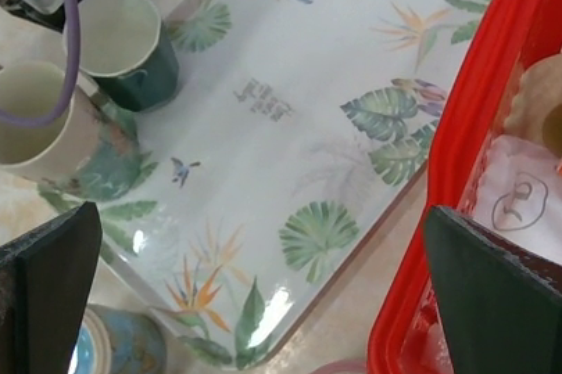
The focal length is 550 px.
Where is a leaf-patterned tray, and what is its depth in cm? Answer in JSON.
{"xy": [321, 43], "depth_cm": 54.9}
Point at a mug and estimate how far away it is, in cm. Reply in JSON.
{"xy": [129, 57], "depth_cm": 48.2}
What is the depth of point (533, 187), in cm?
28.4
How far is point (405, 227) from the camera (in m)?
0.475
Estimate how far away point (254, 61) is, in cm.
55.5
